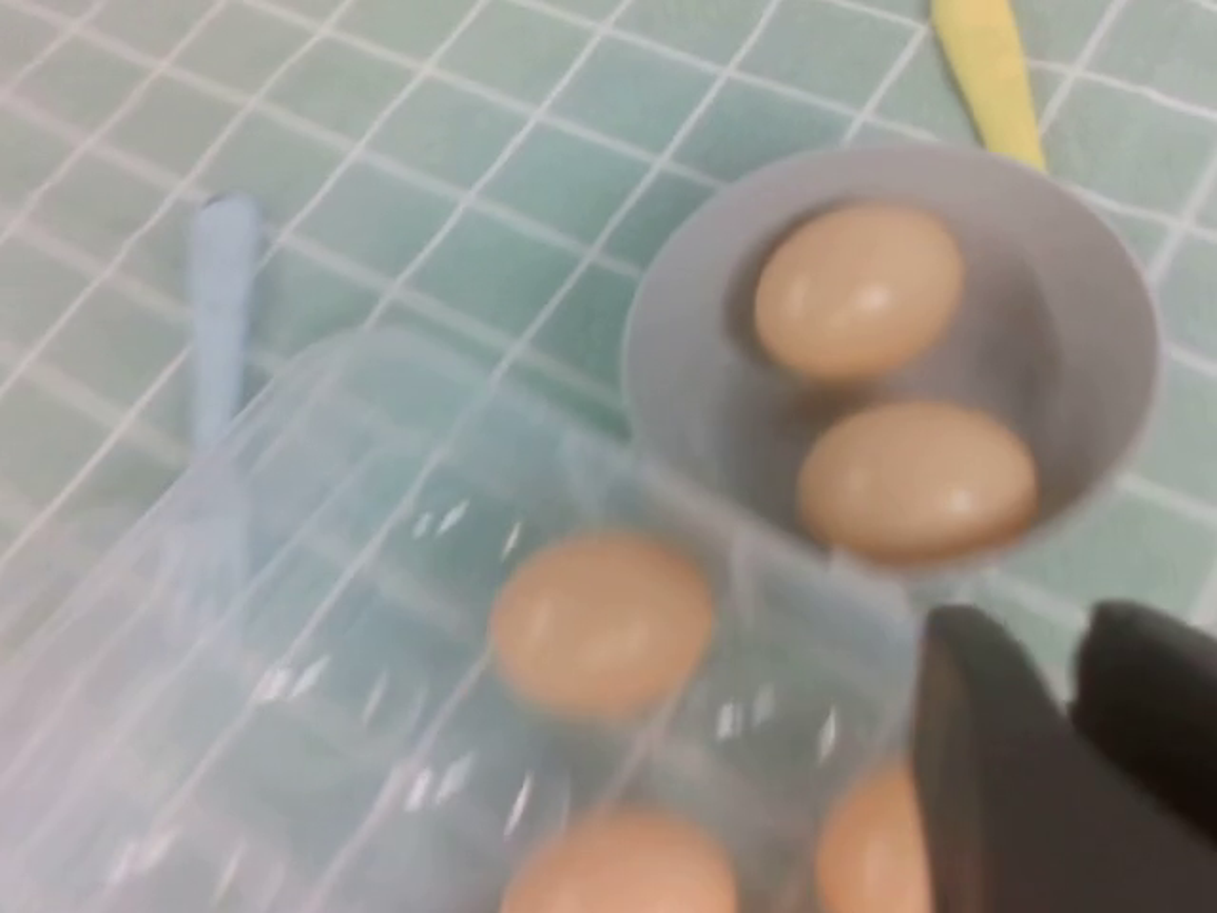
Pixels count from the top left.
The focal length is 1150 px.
How wide should I open the fingers to get around the egg located at (860, 290)? A rough figure will do. -> 5 centimeters.
Give the depth of the bowl located at (1050, 347) relative to the camera. A rough figure will do. -> 27 centimeters.
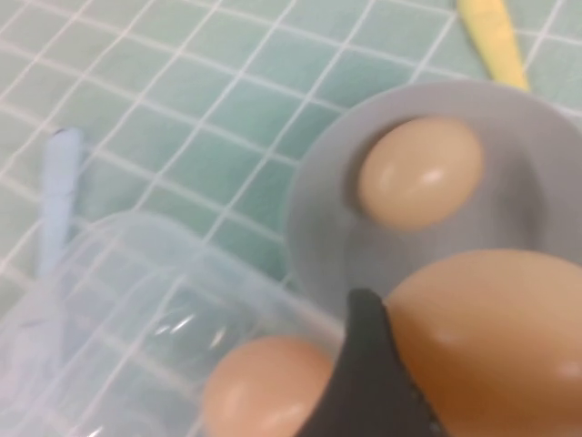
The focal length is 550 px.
Give the depth of the egg located at (421, 172) relative to the camera. A rough figure will do. -> 21 centimeters.
